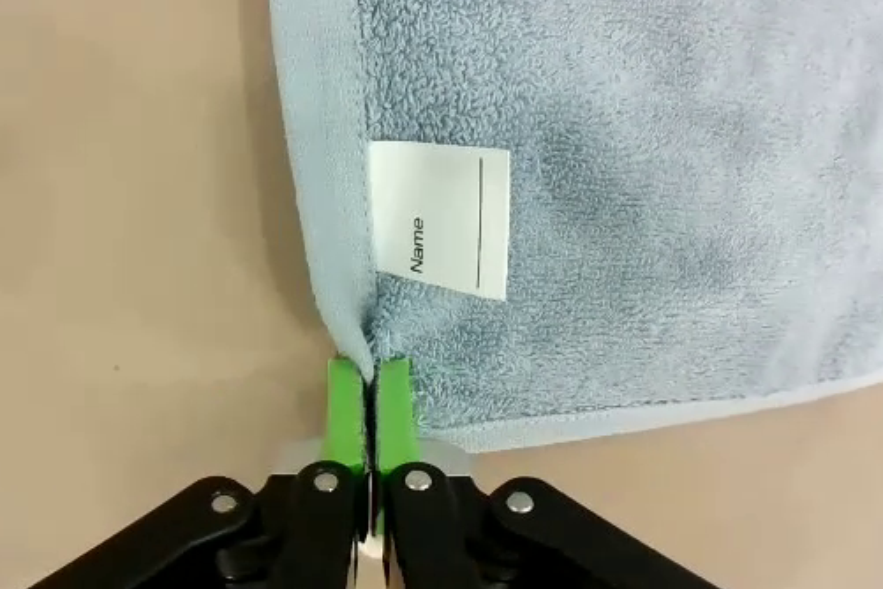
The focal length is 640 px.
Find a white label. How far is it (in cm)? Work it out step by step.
Location: (441, 219)
Endpoints: (435, 284), (440, 144)
Apparent size = √((440 - 435)² + (284 - 144)²) = 140 px
Real size ≈ 3.2 cm
Distance from the camera = focal length × real size / apparent size = 640 × 3.2 / 140 = 14.6 cm
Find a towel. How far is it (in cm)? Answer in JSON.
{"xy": [649, 52], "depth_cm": 13.6}
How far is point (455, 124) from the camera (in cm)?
13.9
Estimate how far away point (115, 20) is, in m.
0.130
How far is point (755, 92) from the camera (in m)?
0.139
